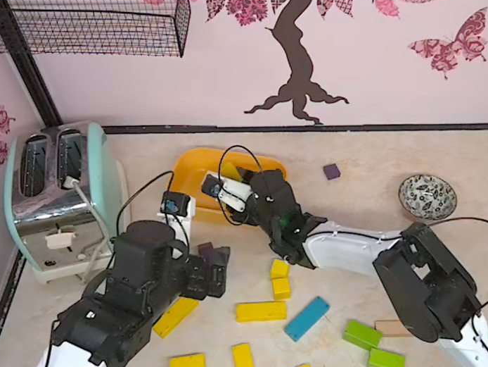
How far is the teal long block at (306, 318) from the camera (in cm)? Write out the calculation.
Physical size ≈ 9.3 cm
Opposite edges: (288, 337), (325, 300)
Size in the image = sqrt((325 - 288)^2 + (337 - 300)^2) = 52 px
Focal length ≈ 510 px
Depth = focal length * physical size / size in the image = 510 * 9.3 / 52 = 91.2 cm
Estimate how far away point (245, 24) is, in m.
1.074
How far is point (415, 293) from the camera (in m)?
0.637
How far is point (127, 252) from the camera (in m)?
0.565
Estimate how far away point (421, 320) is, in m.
0.622
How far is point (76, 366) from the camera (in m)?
0.505
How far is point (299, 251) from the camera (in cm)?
80.8
